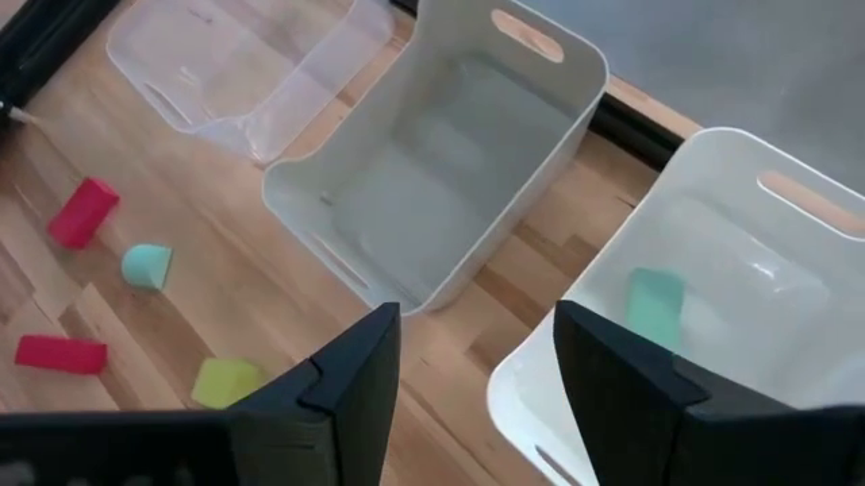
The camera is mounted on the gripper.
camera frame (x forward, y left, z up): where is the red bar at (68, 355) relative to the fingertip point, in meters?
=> (0.254, 0.322, -0.075)
